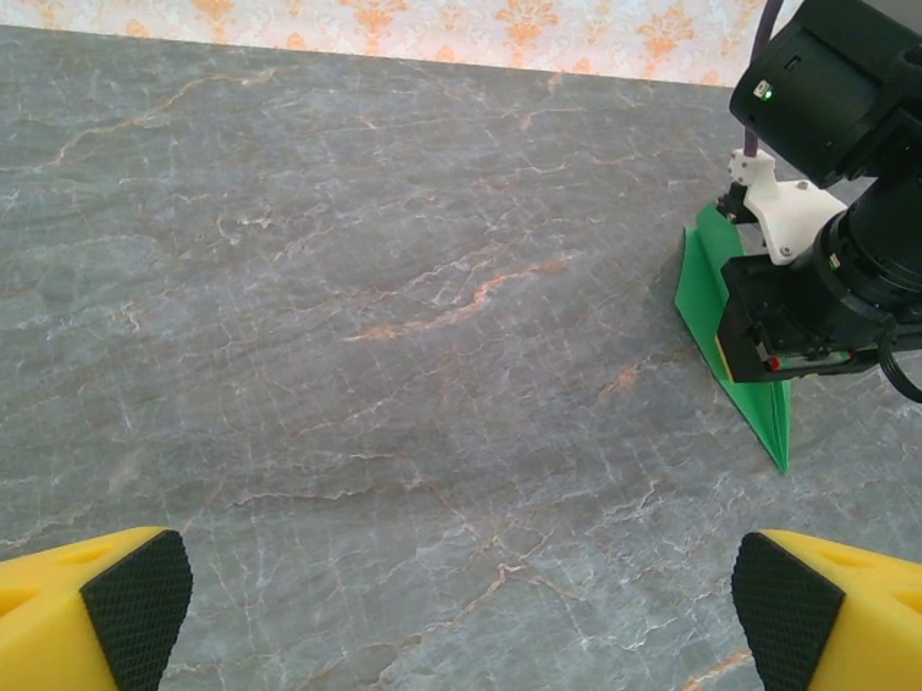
the paper plane at 703,288 left or right of hand	right
the paper plane at 703,288 forward offset from the gripper tips along the gripper's pointing direction	33.3 centimetres
